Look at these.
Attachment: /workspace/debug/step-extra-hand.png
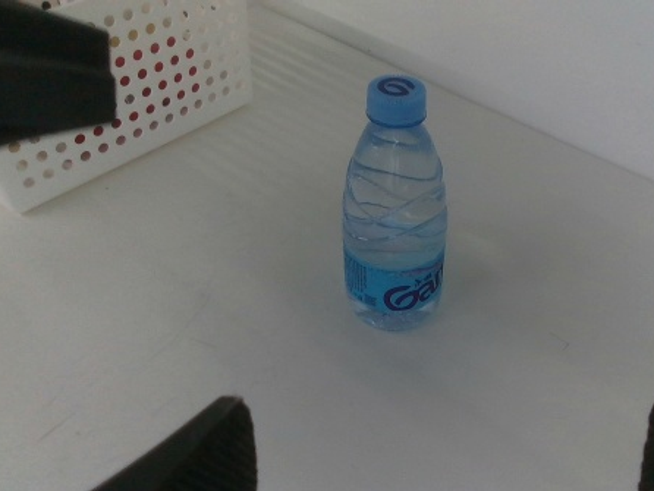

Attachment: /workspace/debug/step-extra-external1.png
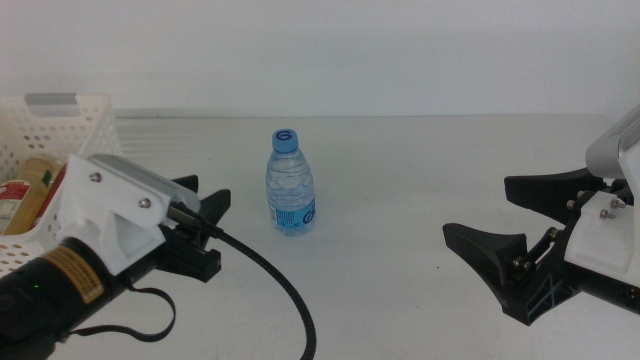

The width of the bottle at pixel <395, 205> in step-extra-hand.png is 0.06m.
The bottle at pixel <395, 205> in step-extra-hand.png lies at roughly 0.37m from the camera.
